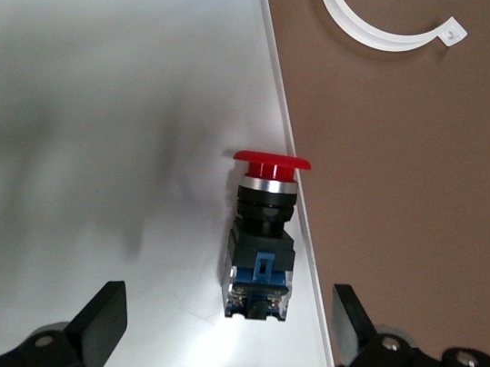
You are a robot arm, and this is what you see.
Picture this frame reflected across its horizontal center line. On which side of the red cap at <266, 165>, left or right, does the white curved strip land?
Right
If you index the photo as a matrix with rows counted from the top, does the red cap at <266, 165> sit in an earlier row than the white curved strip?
No
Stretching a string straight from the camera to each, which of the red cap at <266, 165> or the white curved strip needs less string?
The red cap
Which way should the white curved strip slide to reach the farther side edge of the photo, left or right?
Left
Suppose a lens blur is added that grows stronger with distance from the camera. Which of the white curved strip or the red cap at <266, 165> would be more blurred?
The white curved strip
